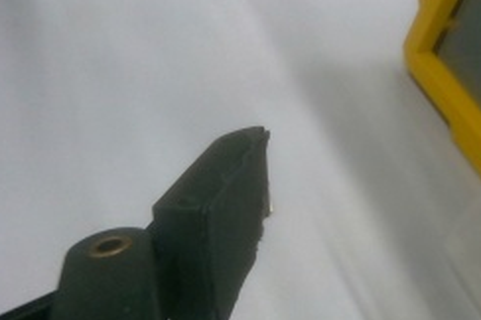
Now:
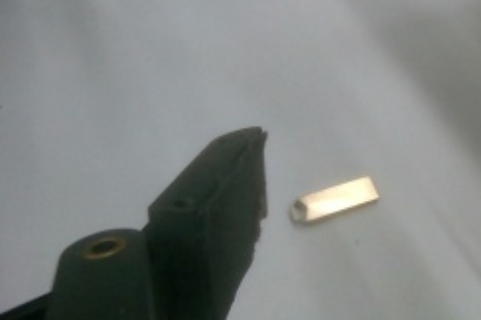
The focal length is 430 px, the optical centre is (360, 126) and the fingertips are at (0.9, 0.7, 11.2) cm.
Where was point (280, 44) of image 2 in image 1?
[211, 76]
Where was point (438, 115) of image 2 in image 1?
[338, 152]
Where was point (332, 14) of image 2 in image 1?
[260, 57]
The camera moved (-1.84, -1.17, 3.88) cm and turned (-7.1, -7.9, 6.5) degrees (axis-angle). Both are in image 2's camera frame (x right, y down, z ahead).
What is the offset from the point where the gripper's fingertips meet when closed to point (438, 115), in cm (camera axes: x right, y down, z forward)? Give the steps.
In image 1: (338, 152)
Lens distortion: small
Corrected for the turn = (338, 152) rotated by (7.1, 7.9, -6.5) degrees = (397, 98)
Shift in x = 397 - 438 = -41 px
Pixels from centre = 397 - 360 = 37 px
Depth = (focal length * move right - pixels from centre * move ahead) / shift = (430 * (-1.84) - 37 * 3.88) / (-41) = (-791.2 - 143.56) / (-41) = -934.76 / (-41) = 22.8 cm
Right of the camera = (x - centre x) * depth / focal length = (438 - 360) * 22.8 / 430 = 4.1 cm
Down from the camera = (y - centre y) * depth / focal length = (115 - 126) * 22.8 / 430 = -0.6 cm
Offset = (right, down, depth) - fingertips = (4.1, -0.6, 22.8) - (0.9, 0.7, 11.2) = (3.2, -1.3, 11.6) cm
Between the fingers? no
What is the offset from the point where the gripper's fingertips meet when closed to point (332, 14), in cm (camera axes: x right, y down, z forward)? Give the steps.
In image 1: (260, 57)
Lens distortion: small
Corrected for the turn = (260, 57) rotated by (7.1, 7.9, -6.5) degrees = (309, 12)
Shift in x = 309 - 332 = -23 px
Pixels from centre = 309 - 360 = -51 px
Depth = (focal length * move right - pixels from centre * move ahead) / shift = (430 * (-1.84) - (-51) * 3.88) / (-23) = (-791.2 - (-197.88)) / (-23) = -593.32 / (-23) = 25.8 cm
Right of the camera = (x - centre x) * depth / focal length = (332 - 360) * 25.8 / 430 = -1.7 cm
Down from the camera = (y - centre y) * depth / focal length = (14 - 126) * 25.8 / 430 = -6.7 cm
Offset = (right, down, depth) - fingertips = (-1.7, -6.7, 25.8) - (0.9, 0.7, 11.2) = (-2.6, -7.4, 14.6) cm
Between the fingers? no
